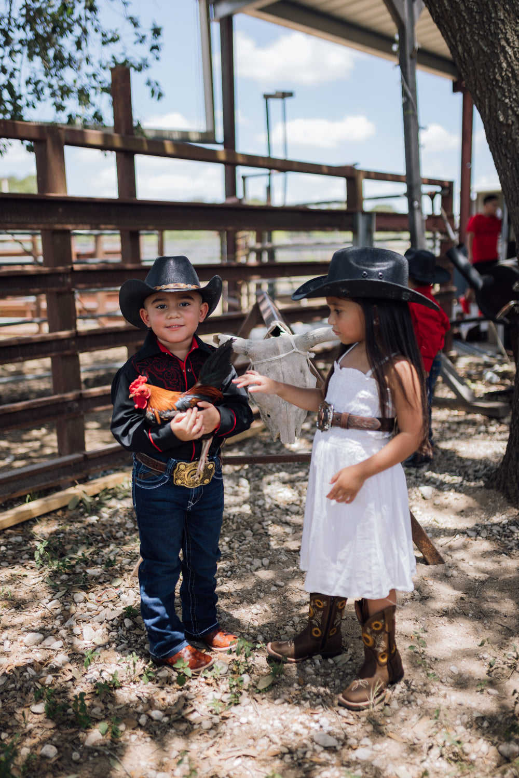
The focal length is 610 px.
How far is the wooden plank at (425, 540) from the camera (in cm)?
297.5
